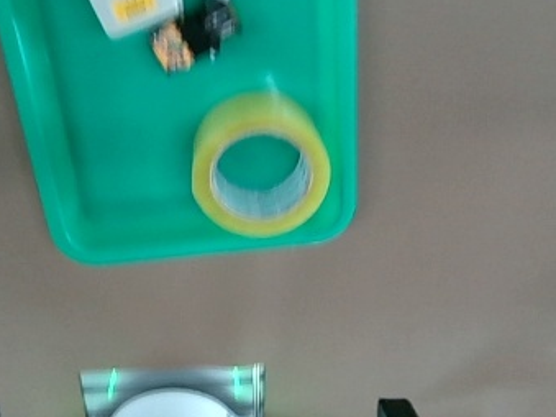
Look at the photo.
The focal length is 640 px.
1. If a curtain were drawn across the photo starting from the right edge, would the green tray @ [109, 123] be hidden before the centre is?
no
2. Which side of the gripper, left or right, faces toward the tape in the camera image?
right
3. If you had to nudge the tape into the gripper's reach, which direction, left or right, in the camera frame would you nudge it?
left
